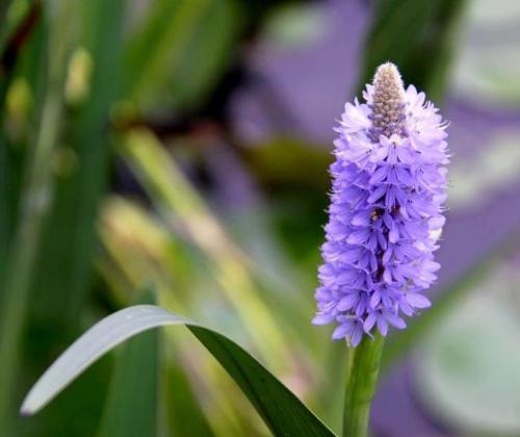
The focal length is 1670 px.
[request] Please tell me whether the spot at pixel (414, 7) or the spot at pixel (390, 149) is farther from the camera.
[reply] The spot at pixel (414, 7).
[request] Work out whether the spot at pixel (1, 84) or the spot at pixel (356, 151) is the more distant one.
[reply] The spot at pixel (1, 84).
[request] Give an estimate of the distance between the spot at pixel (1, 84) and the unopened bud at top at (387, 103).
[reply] About 28.1 centimetres.
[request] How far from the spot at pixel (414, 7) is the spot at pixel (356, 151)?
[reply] About 28.6 centimetres.
